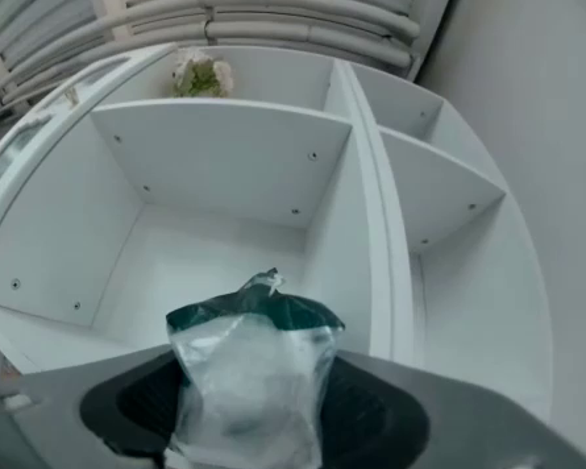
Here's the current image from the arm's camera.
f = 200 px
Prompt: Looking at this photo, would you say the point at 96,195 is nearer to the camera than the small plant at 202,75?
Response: yes

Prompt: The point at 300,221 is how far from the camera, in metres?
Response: 0.421 metres

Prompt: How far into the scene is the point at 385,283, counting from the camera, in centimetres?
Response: 13.8 centimetres

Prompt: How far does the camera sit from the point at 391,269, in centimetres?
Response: 14.5 centimetres

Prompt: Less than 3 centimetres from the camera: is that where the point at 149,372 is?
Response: no

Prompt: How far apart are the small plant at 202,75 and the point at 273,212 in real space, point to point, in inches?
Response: 13.9 inches

